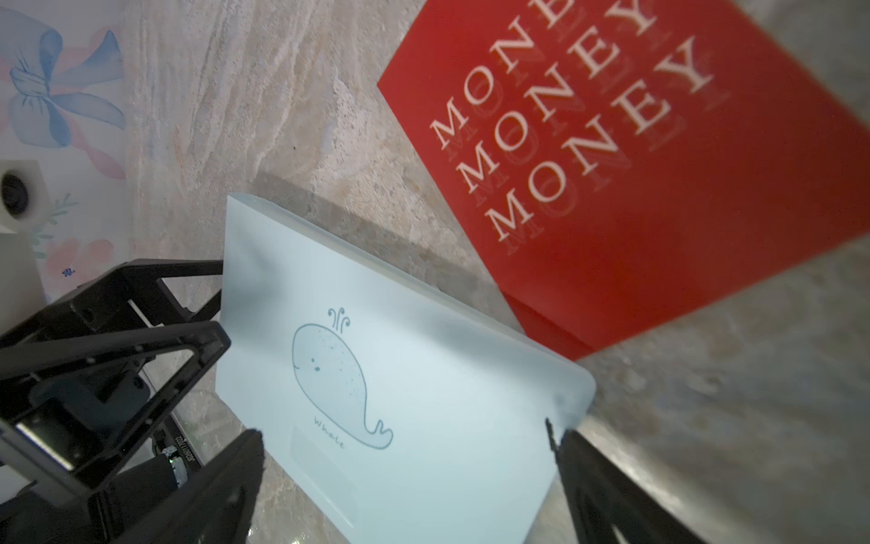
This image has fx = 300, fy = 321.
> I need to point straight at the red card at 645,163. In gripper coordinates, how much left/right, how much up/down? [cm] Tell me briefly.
Go 6.9 cm right and 7.4 cm up.
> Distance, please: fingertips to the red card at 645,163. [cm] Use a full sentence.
Measured at the fingertips, my distance to the red card at 645,163 is 10.7 cm.
